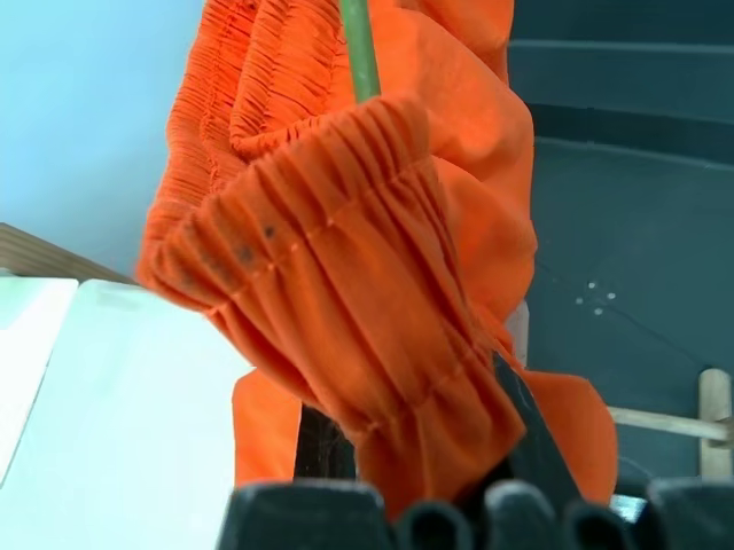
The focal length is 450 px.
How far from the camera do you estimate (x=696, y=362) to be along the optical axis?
2.734 ft

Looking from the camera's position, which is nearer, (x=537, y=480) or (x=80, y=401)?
(x=537, y=480)

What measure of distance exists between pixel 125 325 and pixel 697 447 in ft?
2.917

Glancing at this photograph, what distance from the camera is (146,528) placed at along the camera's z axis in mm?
326

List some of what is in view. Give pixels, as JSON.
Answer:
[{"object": "bunched waistband", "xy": [344, 264]}, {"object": "green wire", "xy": [357, 53]}]

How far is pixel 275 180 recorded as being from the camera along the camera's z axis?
67mm

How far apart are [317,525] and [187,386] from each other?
1.157 ft

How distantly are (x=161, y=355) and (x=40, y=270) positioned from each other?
0.811ft

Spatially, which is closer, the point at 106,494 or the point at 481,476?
the point at 481,476

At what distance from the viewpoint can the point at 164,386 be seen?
1.224 ft

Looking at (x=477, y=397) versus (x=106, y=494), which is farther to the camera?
(x=106, y=494)

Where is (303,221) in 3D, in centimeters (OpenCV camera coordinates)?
(-0.9, -0.8, 6.7)

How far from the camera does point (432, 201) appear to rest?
0.068 m

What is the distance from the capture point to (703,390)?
79.2 cm

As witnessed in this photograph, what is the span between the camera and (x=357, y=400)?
0.065m

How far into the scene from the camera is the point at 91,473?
36.7 cm

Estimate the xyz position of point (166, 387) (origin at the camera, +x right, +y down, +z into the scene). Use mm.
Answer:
(-160, 94, 372)

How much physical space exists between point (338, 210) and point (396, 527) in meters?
0.042
